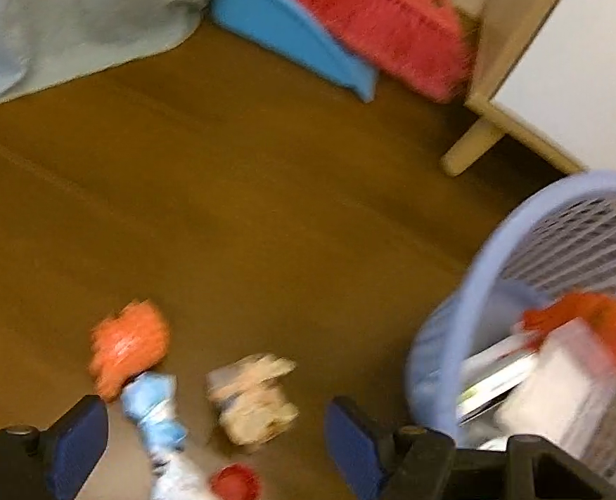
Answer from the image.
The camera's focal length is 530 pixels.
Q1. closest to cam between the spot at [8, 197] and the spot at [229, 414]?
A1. the spot at [229, 414]

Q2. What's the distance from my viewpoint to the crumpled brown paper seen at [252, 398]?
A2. roughly 36.7 cm

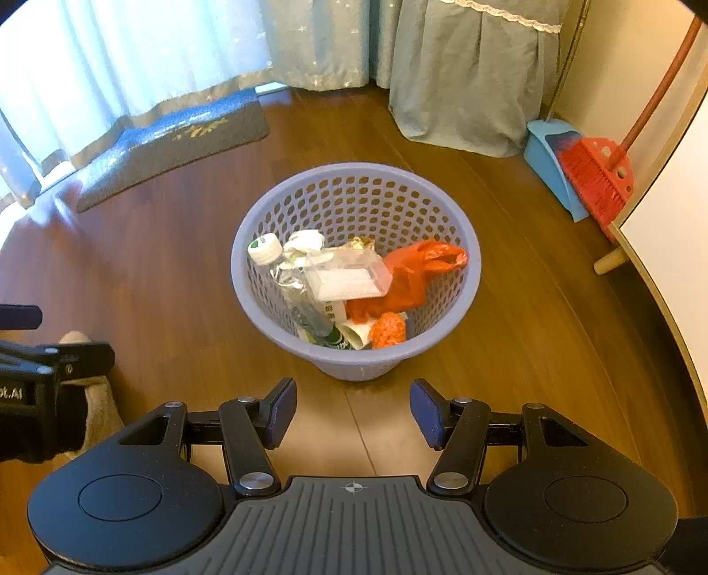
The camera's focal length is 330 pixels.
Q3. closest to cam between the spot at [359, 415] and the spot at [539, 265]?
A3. the spot at [359, 415]

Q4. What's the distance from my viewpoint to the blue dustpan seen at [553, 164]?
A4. roughly 58.0 cm

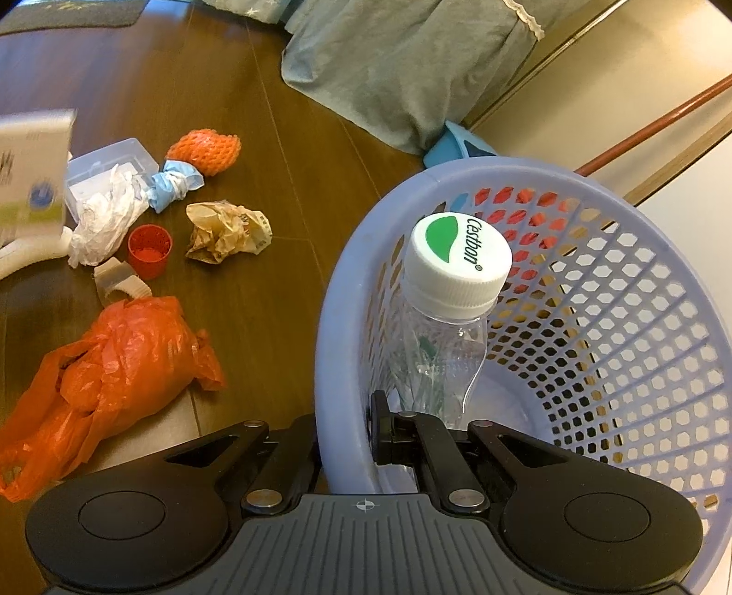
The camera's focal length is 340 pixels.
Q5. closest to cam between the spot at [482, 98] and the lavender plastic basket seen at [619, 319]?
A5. the lavender plastic basket seen at [619, 319]

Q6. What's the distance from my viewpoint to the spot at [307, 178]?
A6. roughly 40.1 cm

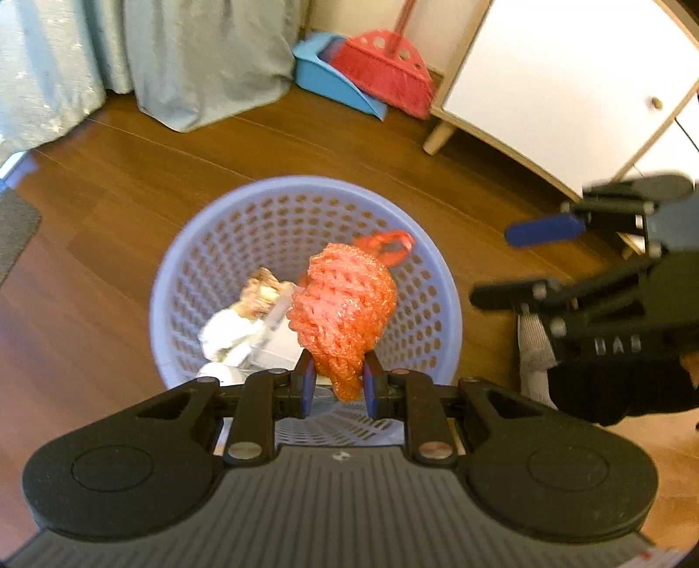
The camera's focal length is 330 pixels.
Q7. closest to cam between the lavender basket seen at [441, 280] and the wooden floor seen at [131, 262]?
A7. the lavender basket

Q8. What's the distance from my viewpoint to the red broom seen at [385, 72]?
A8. roughly 65.2 cm

